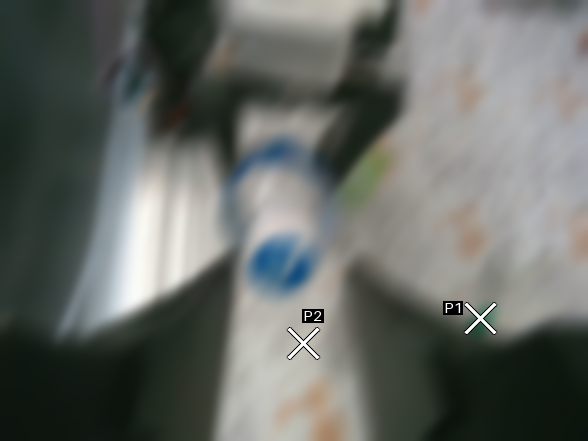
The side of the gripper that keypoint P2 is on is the right.
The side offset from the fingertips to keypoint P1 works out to 230 mm to the right.
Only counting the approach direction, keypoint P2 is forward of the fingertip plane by 87 mm.
